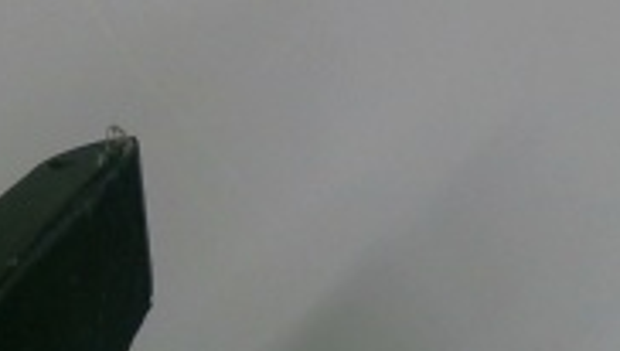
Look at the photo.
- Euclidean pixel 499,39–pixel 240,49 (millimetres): 67
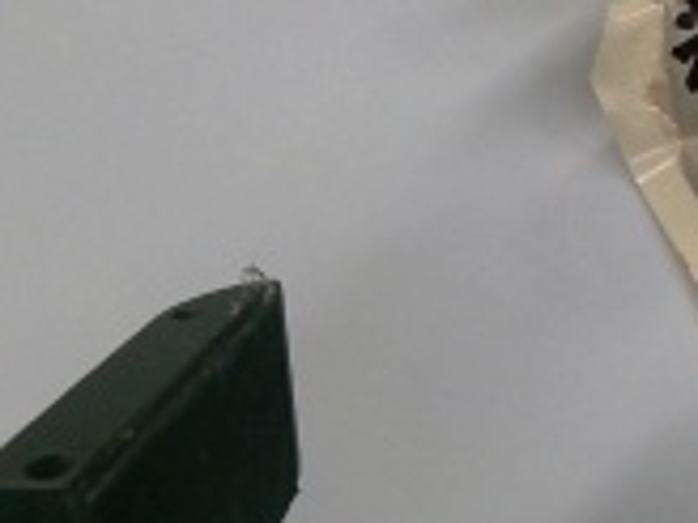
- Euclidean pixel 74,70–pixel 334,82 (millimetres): 69
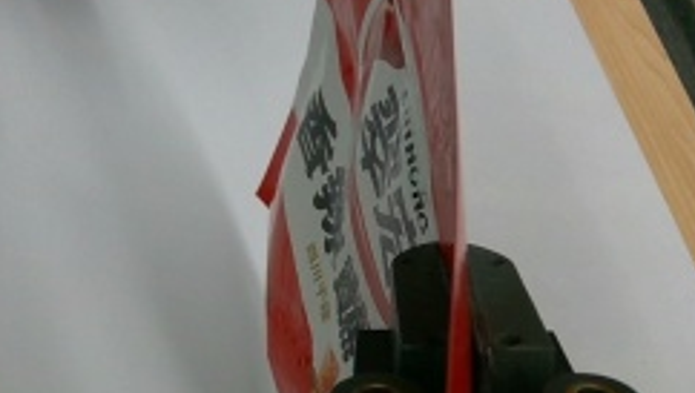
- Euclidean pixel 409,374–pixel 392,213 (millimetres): 65
